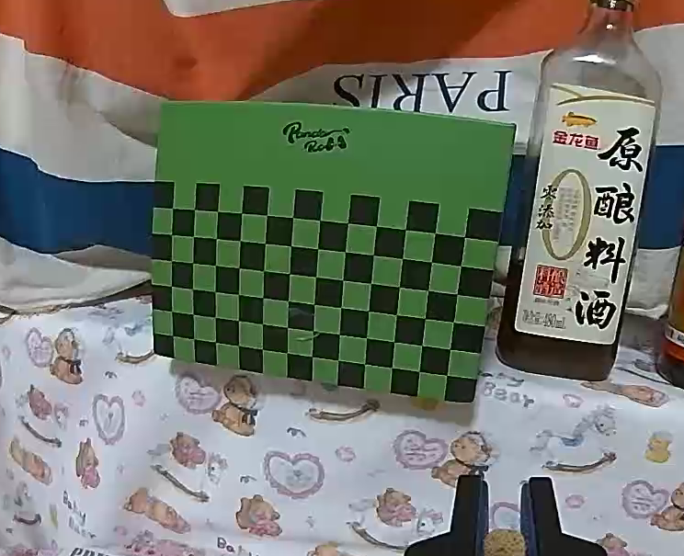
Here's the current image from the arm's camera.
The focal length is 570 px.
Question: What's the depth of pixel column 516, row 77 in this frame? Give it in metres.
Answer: 0.357m.

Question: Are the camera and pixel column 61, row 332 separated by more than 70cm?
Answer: No.

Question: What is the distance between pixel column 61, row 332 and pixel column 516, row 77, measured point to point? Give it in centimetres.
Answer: 34.4cm.

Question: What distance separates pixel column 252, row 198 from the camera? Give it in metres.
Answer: 0.262m.

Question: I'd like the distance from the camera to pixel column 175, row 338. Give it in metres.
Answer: 0.290m.

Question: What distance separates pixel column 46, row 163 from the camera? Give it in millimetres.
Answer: 339mm.

